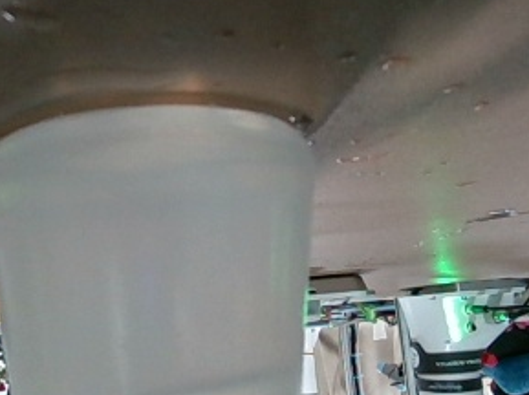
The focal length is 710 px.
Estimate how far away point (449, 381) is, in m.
1.223
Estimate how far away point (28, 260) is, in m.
0.123
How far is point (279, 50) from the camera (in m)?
0.106
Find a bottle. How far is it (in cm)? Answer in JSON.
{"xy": [149, 346], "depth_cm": 11.9}
